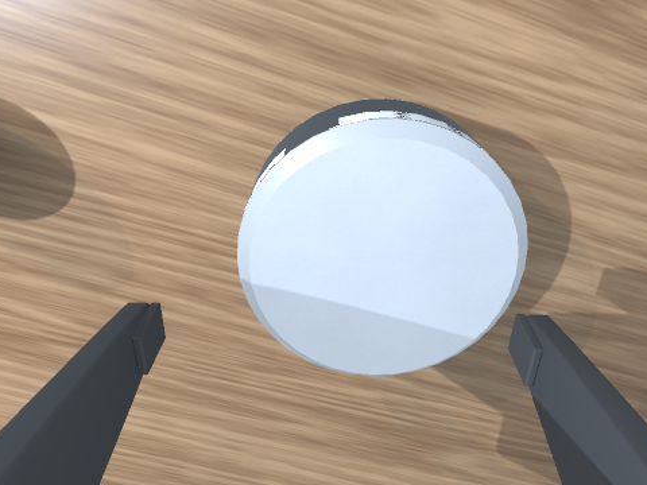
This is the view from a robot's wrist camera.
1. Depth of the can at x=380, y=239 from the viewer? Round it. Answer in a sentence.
It's roughly 6in from the lens.
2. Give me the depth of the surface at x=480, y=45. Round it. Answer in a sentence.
Its depth is about 6in.
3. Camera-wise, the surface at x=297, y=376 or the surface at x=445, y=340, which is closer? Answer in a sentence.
I'd say the surface at x=445, y=340.
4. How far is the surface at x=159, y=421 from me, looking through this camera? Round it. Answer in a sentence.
The surface at x=159, y=421 sits about 9in away.
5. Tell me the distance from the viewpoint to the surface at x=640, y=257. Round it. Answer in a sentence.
That's 7in.
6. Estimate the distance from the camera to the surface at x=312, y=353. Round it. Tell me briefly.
6in.
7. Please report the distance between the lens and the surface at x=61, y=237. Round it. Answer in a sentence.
It's 7in away.
